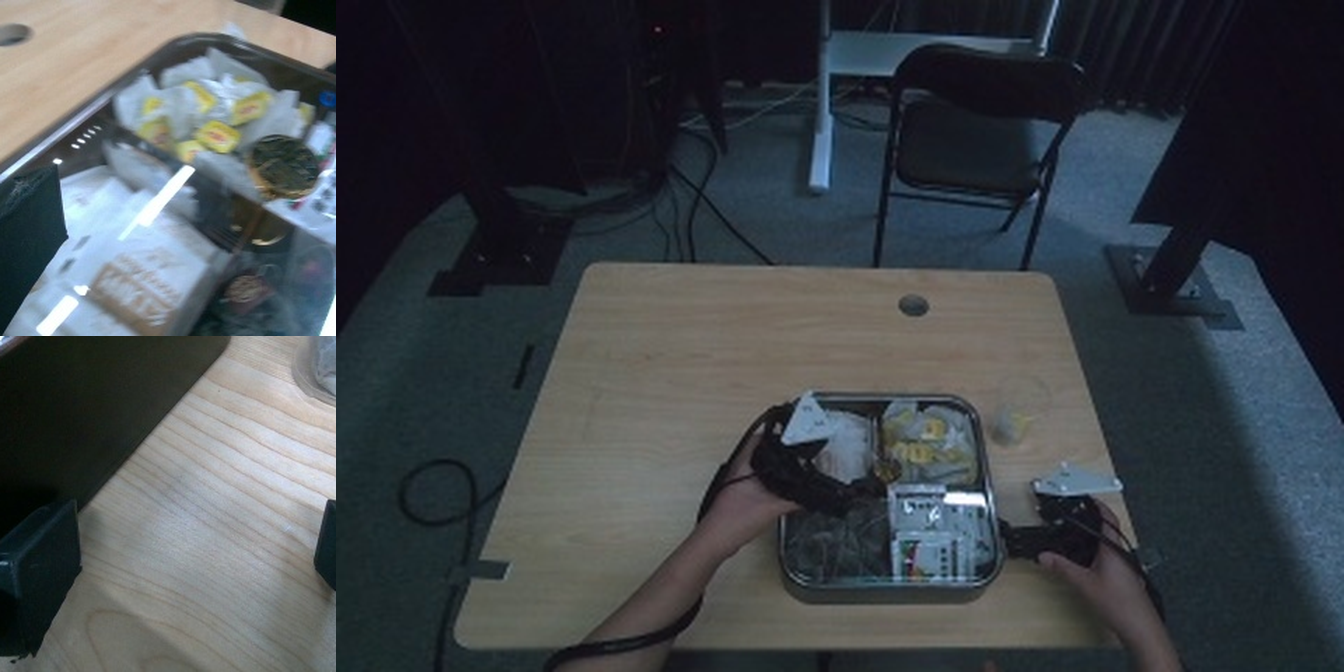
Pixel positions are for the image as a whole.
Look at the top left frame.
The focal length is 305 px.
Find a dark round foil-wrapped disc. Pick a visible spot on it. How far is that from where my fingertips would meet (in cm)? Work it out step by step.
Where the fingertips would meet: pixel (207, 188), depth ≈ 11.4 cm
Dark round foil-wrapped disc: pixel (285, 164), depth ≈ 13.3 cm
Forward = object depth - fingertip depth = 13.3 - 11.4 = 1.9 cm
Right of the fingertips ≈ 3.5 cm
Down from the fingertips ≈ -0.9 cm
Distance = √(forward² + right² + down²) = √(1.9² + 3.5² + (-0.9)²) = 4.1 cm
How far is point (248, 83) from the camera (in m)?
0.25
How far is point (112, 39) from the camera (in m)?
0.35
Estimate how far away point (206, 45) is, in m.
0.25
